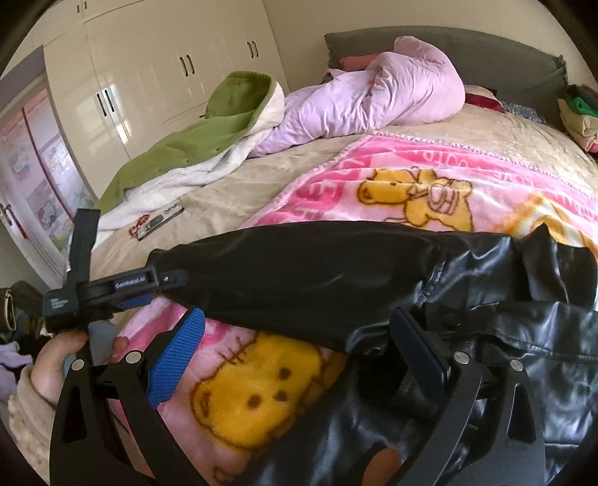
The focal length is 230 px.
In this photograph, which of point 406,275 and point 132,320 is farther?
point 132,320

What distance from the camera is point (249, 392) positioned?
0.554 feet

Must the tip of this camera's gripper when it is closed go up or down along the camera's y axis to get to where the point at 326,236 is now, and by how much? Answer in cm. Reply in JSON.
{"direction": "up", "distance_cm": 4.7}

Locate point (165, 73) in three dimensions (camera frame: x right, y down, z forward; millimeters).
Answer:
(-1097, -1433, 1261)

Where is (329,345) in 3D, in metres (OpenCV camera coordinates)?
(0.028, 0.086, 0.182)

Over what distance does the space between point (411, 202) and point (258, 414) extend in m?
0.344

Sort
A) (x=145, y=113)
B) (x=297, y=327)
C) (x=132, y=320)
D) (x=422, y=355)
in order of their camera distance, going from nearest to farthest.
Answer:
(x=422, y=355) < (x=297, y=327) < (x=132, y=320) < (x=145, y=113)

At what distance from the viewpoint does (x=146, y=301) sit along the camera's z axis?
0.863 feet

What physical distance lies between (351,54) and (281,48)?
3.255ft

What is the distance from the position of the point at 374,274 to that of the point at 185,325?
0.179m

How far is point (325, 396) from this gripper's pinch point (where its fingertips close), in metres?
0.089

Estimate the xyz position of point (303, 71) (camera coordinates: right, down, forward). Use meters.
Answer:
(0.068, -1.894, 1.973)

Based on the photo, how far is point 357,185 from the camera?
373 millimetres

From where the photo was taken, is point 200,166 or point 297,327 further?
point 200,166

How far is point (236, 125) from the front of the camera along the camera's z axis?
588 millimetres

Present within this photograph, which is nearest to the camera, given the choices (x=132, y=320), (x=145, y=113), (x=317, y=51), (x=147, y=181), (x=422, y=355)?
(x=422, y=355)

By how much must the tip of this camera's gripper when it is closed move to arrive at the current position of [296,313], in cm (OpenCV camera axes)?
(-0.2, 2.8, 8.2)

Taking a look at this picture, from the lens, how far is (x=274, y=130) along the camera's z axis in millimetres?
649

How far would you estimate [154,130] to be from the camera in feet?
4.692

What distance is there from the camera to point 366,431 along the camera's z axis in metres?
0.125

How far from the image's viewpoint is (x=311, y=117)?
24.61 inches

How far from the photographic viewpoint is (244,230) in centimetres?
34.2

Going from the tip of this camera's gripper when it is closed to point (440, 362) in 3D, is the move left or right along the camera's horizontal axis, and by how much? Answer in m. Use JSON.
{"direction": "right", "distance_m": 0.050}

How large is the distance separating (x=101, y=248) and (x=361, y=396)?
2.602ft

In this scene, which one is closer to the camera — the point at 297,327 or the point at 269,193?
the point at 297,327

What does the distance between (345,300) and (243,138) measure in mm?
595

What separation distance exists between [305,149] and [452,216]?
1.646ft
